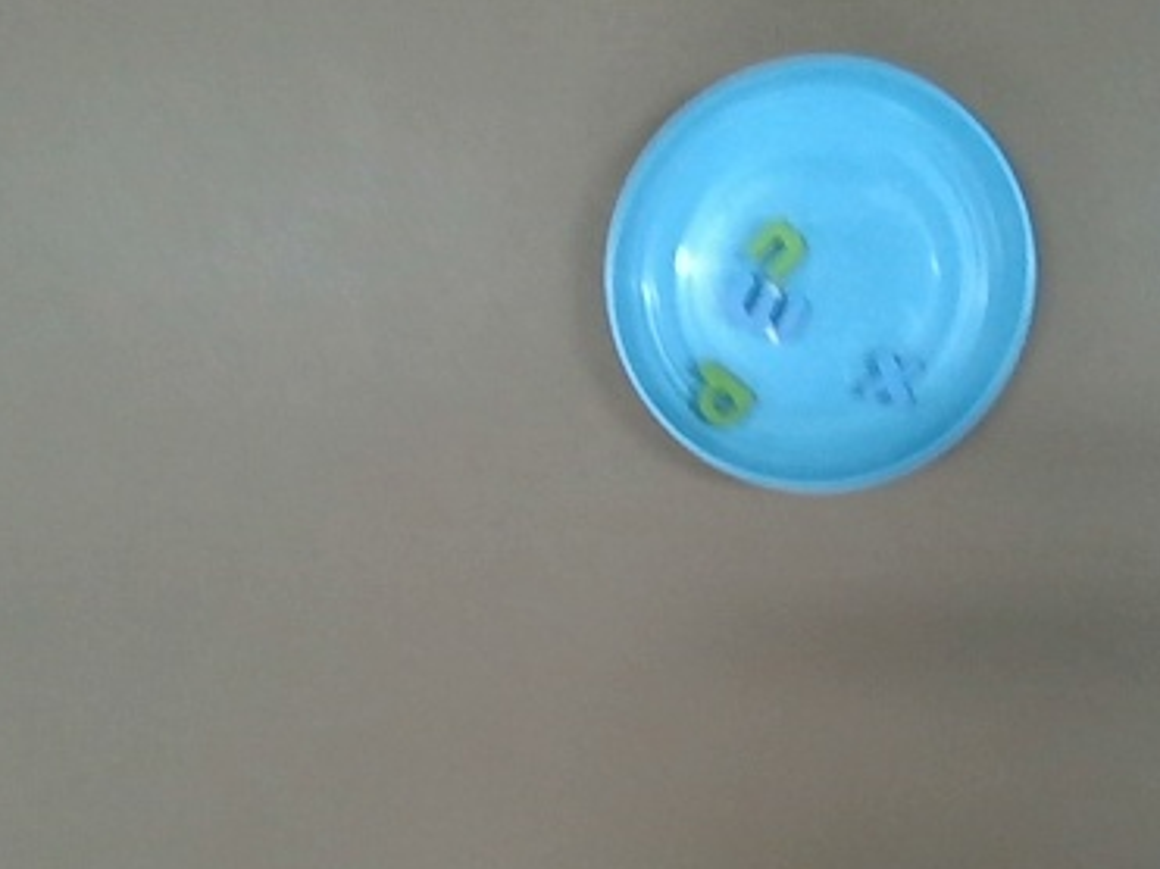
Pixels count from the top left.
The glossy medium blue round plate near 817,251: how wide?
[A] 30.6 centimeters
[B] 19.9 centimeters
B
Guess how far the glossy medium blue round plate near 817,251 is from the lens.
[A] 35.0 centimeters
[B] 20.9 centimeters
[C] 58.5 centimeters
C
